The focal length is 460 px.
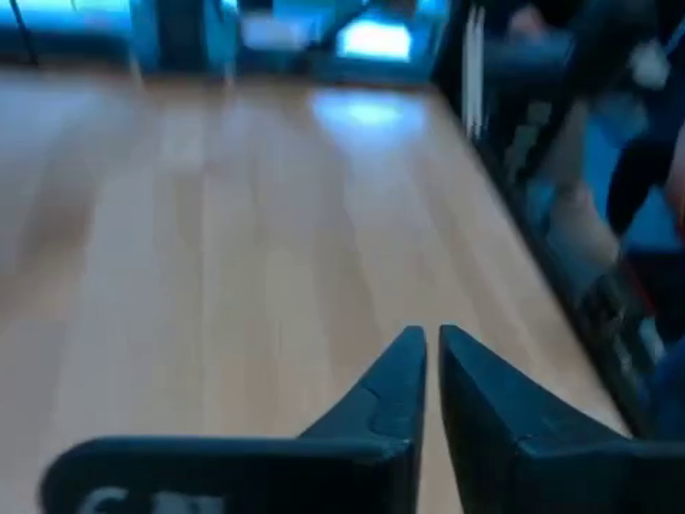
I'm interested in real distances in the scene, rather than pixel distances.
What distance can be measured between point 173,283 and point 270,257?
0.083 metres

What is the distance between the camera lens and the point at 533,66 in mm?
719

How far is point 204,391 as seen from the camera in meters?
0.332

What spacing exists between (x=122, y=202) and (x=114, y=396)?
7.56 inches

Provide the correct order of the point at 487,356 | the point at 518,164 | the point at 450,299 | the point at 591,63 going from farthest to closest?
the point at 518,164
the point at 591,63
the point at 450,299
the point at 487,356

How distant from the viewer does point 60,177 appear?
449 millimetres

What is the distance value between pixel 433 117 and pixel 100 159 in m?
0.406

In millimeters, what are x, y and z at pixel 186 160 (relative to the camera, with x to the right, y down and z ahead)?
(-159, -99, 491)

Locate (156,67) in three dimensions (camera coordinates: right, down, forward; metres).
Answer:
(-0.229, -0.234, 0.595)

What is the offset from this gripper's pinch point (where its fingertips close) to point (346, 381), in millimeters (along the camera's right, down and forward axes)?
(-17, 75, 243)

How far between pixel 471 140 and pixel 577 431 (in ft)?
1.959

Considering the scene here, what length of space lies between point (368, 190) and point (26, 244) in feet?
1.019

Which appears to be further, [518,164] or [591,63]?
[518,164]

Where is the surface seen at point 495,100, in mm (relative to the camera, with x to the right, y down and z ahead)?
(245, -250, 718)

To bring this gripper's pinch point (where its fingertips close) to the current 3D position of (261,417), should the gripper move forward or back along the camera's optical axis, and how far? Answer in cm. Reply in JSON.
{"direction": "forward", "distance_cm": 21.7}

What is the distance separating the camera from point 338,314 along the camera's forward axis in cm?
39.2

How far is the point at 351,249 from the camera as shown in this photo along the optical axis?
1.457ft

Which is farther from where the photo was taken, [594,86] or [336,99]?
[594,86]

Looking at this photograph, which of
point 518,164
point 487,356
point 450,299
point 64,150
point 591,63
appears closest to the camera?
point 487,356

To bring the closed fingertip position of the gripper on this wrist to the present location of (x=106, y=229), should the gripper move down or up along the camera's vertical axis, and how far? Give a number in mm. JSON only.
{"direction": "up", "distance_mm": 44}

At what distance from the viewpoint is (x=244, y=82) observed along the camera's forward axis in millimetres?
609

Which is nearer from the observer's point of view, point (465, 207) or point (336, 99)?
point (465, 207)

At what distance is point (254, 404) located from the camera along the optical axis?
1.084 ft

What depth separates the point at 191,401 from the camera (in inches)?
12.81

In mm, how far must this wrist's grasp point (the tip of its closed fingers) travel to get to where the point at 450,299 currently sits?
323

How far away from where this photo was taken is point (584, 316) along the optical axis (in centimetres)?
41.1

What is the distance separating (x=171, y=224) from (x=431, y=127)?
0.358 metres
